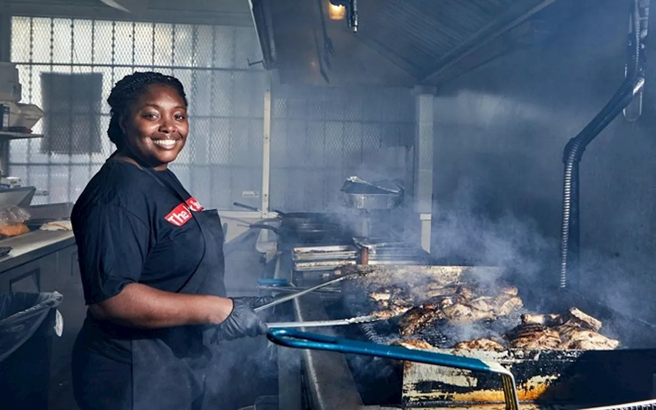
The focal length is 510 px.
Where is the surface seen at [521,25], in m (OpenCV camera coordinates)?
(0.99, -0.92, 2.62)

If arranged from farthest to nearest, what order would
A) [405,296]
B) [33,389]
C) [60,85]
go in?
[60,85] > [33,389] > [405,296]

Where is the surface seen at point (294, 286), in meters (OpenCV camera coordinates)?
(-0.20, 0.48, 3.02)

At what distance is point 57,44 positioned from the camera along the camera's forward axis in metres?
8.23

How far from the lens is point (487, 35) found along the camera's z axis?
289 centimetres

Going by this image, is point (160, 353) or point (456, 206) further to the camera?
point (456, 206)

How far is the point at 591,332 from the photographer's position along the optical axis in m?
1.90

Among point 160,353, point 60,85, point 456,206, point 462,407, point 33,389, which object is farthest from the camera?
point 60,85

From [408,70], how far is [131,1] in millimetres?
4321

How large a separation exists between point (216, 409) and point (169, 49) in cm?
623

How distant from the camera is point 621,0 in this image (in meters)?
2.41

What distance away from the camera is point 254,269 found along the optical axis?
823 centimetres

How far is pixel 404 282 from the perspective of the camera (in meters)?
2.98

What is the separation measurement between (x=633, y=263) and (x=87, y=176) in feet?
26.8

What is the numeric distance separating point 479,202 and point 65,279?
4340 millimetres

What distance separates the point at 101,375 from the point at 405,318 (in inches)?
48.1

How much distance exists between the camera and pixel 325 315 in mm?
2449

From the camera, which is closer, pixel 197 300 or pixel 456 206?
pixel 197 300

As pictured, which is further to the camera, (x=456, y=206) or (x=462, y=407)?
(x=456, y=206)

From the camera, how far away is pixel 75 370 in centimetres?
191

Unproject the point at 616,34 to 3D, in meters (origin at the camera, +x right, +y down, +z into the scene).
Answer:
(1.38, -0.82, 2.45)

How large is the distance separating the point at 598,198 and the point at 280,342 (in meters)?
2.00

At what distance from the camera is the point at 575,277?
2.64 m
